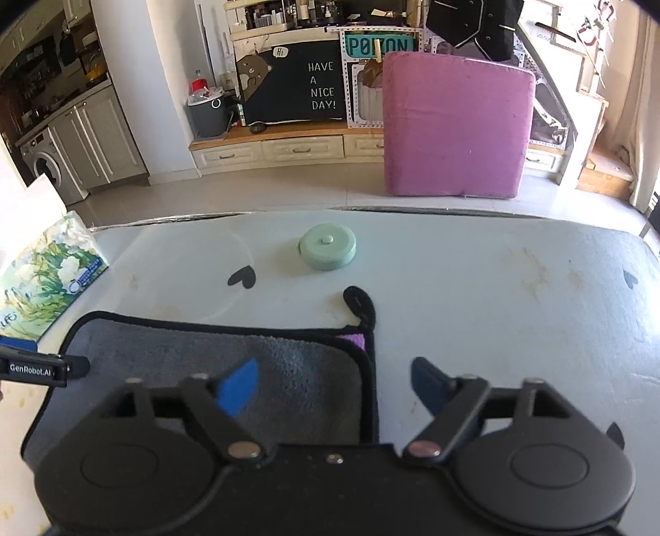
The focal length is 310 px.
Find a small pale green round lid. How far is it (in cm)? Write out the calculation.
Position in the image: (326, 246)
Endpoints: (298, 246), (356, 246)
Apparent size = 356 − 298 = 58 px
True size ≈ 5.2 cm
Depth = focal length × true size ÷ apparent size = 310 × 5.2 ÷ 58 = 27.8 cm
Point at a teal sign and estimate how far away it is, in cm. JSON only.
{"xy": [358, 45], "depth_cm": 116.8}
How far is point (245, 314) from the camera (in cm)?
24.8
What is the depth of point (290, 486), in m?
0.047
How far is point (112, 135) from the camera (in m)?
1.566
